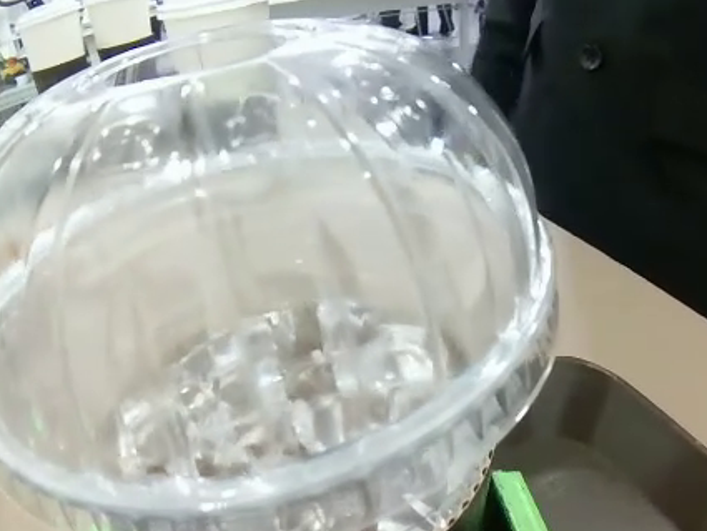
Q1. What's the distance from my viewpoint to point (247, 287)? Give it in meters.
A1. 0.080

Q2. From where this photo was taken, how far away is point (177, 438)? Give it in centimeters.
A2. 7.3

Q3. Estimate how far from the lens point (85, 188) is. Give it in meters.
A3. 0.081

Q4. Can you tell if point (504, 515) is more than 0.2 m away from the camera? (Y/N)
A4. N

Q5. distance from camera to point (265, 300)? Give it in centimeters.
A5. 8.0

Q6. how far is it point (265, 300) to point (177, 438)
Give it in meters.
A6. 0.022

